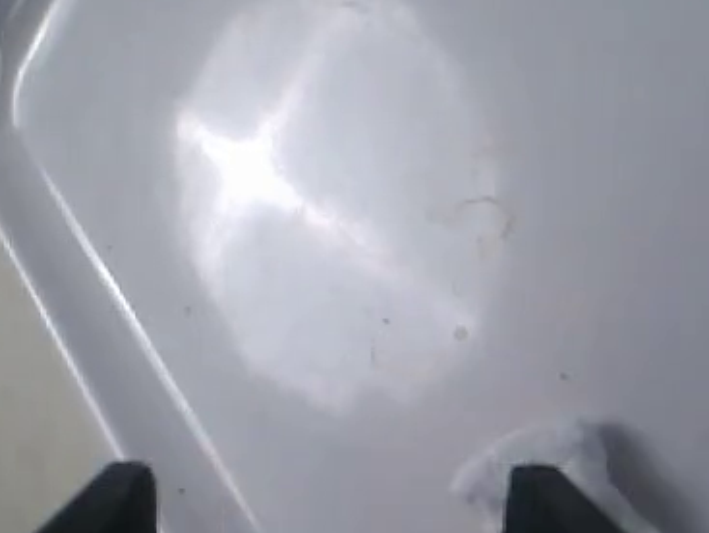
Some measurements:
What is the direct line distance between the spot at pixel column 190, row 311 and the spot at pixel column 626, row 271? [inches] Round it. 4
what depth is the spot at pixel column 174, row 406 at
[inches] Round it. 8
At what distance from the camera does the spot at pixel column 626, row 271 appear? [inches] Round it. 6
